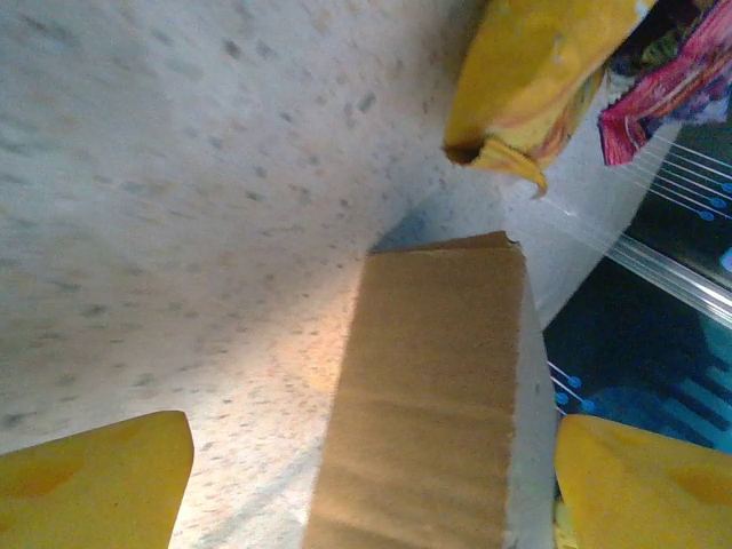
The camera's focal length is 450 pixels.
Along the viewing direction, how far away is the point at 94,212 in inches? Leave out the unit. 3.0
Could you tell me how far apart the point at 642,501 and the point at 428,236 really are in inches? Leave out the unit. 5.2
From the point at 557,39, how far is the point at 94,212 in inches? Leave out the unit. 4.0
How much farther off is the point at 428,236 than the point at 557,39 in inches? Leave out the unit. 3.5
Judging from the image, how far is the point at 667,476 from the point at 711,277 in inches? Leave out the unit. 33.5
